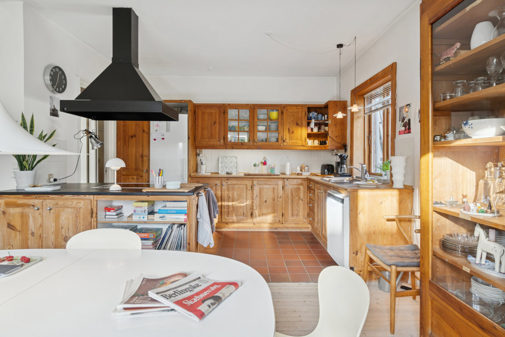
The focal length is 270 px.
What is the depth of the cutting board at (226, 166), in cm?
471.0
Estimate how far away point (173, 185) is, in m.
2.437
